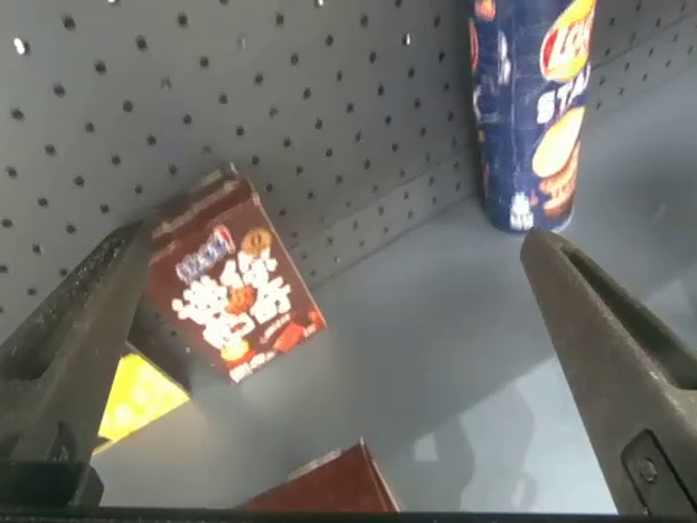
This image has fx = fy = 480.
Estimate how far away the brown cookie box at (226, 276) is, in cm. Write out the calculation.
Actual span ≈ 9.0 cm
Endpoints: (163, 315), (281, 243)
Span in pixels = √((281 - 163)² + (315 - 243)²) = 138 px
Depth = focal length × actual span / span in pixels = 480 × 9.0 / 138 = 31.3 cm
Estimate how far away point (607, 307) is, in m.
0.094
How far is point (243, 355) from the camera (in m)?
0.370
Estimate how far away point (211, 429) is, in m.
0.370
